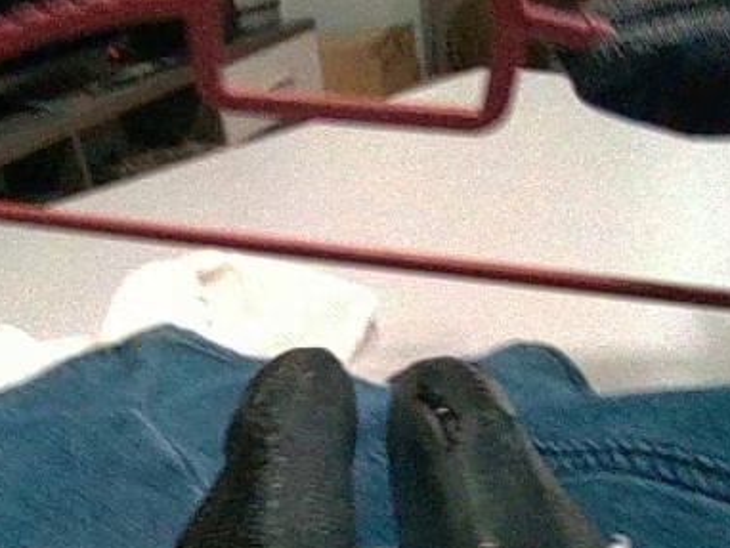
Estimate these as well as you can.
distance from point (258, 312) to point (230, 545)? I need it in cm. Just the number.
34.3
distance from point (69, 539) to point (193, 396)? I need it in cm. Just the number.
13.1
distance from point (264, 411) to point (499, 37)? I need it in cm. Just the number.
13.5
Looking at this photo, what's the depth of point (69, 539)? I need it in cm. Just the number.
16.1
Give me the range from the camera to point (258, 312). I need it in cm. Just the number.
40.0
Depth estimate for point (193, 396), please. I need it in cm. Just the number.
29.2
